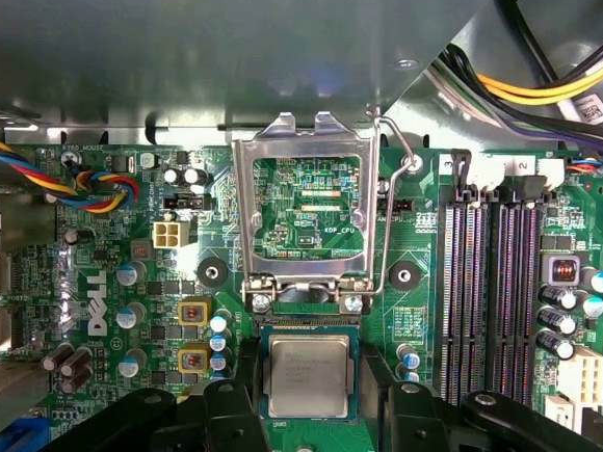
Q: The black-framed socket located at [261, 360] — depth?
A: 5.9 inches
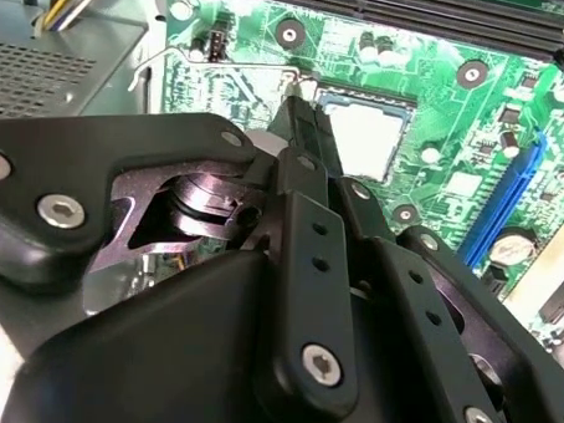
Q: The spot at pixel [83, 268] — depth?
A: 2.9 inches
